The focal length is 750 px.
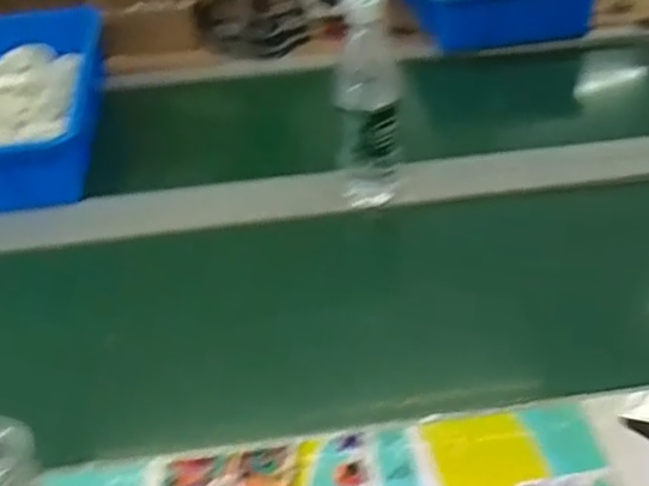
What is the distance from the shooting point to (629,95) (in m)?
1.21

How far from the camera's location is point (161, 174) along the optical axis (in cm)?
169.7

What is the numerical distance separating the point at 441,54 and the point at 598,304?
0.46m

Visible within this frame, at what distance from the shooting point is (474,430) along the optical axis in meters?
0.59

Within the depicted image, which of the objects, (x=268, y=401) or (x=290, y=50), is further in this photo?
(x=290, y=50)

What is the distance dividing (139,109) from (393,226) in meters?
0.81

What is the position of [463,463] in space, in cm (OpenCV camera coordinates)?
(10.5, 16.6, 56.0)

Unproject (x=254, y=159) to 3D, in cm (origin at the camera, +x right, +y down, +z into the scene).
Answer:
(-15.8, -18.9, 171.5)

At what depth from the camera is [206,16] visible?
1235mm

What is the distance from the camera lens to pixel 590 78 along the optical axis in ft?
4.00

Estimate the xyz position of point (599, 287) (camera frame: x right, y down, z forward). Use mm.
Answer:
(363, 59, 976)

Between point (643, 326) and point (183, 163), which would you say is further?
point (183, 163)

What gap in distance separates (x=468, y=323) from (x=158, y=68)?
0.61m

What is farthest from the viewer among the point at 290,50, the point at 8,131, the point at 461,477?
the point at 290,50

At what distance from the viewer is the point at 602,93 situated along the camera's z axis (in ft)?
3.98

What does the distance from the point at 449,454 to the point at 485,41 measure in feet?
2.58

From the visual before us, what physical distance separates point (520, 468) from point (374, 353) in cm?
48.7

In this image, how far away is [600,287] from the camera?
38.44 inches

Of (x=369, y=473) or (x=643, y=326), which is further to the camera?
(x=643, y=326)

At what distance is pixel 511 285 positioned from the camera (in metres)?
1.00

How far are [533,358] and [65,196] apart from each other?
2.114ft

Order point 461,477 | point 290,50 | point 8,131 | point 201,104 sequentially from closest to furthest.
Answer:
point 461,477, point 8,131, point 290,50, point 201,104

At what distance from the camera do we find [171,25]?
54.22 inches
